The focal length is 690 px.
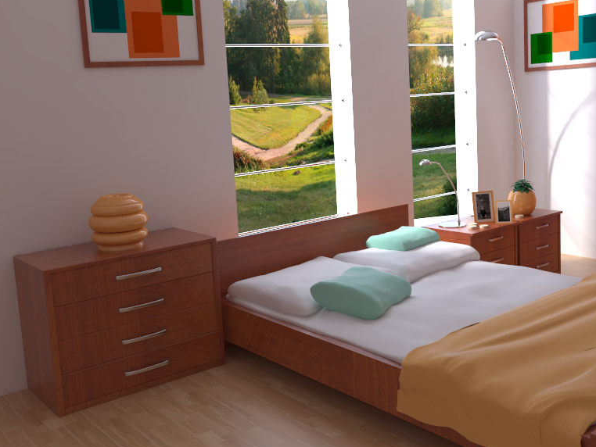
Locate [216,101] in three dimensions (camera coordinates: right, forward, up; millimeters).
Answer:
(-432, 3625, 646)

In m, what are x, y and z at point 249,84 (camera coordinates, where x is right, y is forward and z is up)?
(-0.43, 6.15, 1.25)

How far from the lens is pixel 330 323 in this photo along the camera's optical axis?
288 centimetres

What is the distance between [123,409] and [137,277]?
0.55 meters

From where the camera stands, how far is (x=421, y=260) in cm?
357

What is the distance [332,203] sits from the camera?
22.0 ft

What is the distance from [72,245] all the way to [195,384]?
0.86 meters

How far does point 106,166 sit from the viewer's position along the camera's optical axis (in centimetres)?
328

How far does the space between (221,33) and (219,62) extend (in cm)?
15

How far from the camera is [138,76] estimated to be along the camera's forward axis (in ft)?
10.9

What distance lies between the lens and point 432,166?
6995 millimetres

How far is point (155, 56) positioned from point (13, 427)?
1802 mm

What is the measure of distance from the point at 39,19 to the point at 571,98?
359 cm

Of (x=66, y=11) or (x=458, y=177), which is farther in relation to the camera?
(x=458, y=177)

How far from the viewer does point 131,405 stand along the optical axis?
2.94 metres

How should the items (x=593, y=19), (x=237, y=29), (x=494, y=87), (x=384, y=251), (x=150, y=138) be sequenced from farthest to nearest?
1. (x=237, y=29)
2. (x=494, y=87)
3. (x=593, y=19)
4. (x=384, y=251)
5. (x=150, y=138)

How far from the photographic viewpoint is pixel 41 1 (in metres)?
3.01

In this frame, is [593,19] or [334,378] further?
[593,19]

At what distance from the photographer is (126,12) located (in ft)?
10.7

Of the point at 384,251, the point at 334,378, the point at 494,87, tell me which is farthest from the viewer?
the point at 494,87

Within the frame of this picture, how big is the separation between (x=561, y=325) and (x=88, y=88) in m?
2.27

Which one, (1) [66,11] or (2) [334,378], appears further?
(1) [66,11]

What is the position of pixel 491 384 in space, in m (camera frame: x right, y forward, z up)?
(0.60, 2.21, -0.50)
